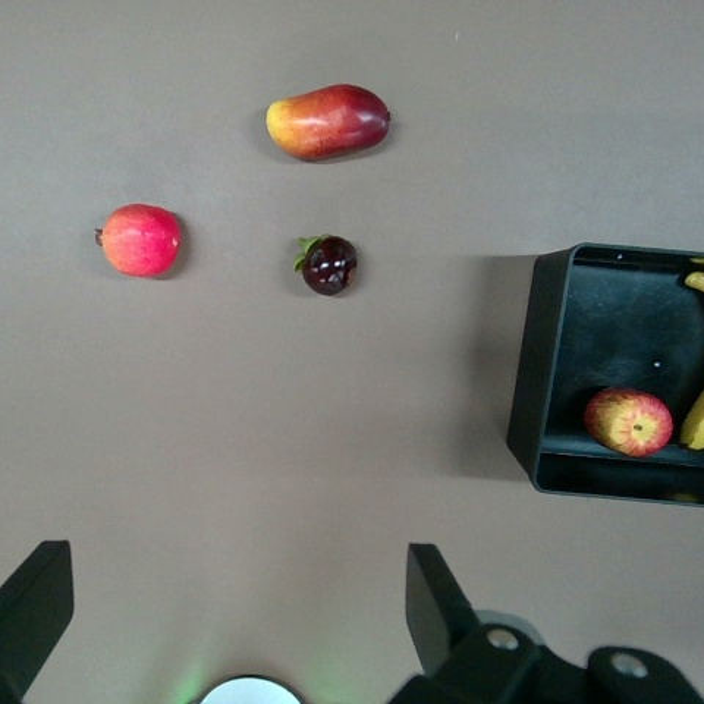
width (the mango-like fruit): 66 mm
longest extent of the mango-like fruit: 115 mm
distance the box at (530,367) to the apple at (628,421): 109 mm
